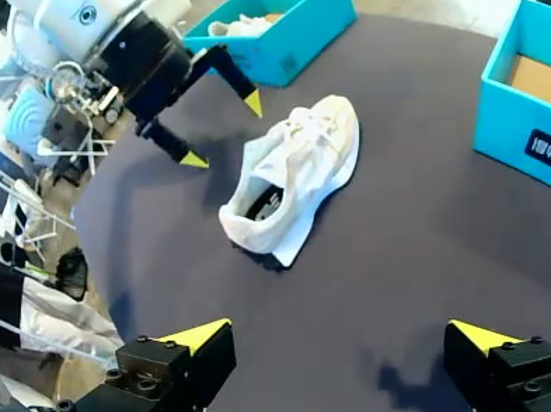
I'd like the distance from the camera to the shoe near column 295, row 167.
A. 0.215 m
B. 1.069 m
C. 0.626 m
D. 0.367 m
D. 0.367 m
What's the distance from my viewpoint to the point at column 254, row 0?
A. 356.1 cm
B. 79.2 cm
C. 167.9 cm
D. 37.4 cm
B. 79.2 cm
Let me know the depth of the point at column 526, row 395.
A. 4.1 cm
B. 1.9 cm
A. 4.1 cm
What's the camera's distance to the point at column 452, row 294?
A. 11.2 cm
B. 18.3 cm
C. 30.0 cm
C. 30.0 cm
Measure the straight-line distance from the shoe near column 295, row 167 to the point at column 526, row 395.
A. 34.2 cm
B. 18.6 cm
A. 34.2 cm
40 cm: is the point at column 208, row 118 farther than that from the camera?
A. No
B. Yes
B. Yes
